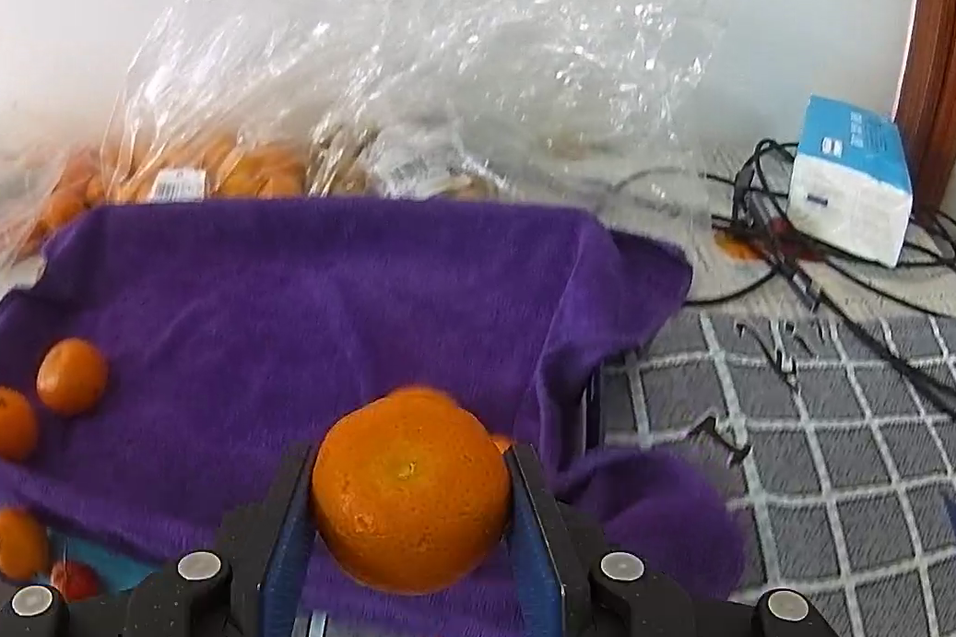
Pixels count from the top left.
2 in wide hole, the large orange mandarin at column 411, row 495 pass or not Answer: yep
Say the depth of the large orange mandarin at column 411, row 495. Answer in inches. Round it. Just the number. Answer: 4
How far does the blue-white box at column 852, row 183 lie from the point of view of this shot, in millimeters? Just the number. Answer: 268
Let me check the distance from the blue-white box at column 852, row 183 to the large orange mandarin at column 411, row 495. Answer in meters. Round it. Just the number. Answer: 0.34
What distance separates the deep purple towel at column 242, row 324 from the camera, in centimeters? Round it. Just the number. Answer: 30
